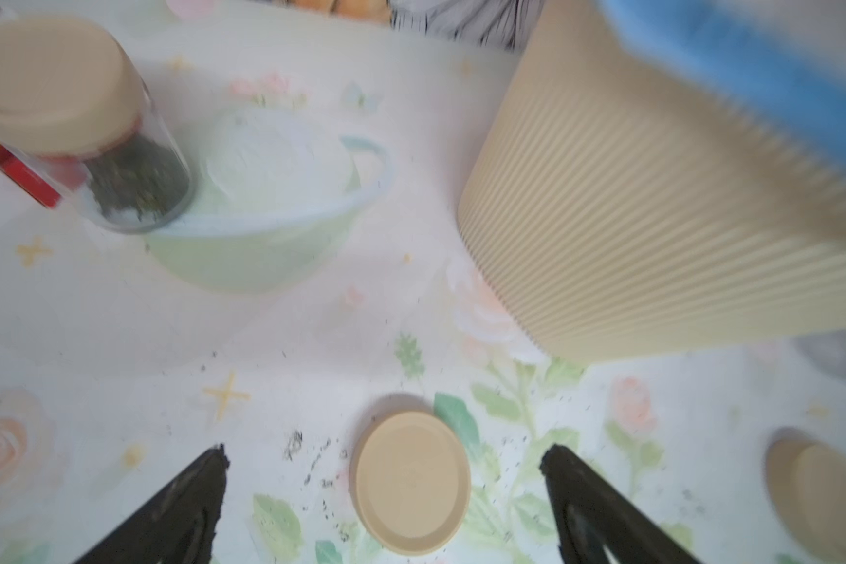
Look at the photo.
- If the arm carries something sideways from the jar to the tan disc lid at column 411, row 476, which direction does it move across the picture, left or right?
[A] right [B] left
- [A]
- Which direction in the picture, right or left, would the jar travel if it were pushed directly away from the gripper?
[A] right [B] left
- [B]
